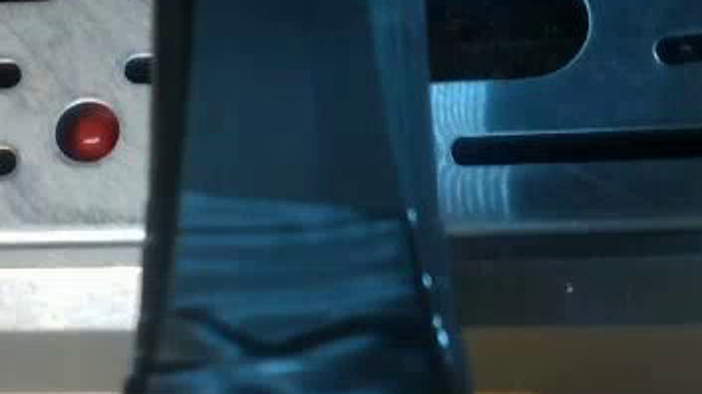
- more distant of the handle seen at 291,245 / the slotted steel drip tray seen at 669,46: slotted steel drip tray
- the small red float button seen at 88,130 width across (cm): 1
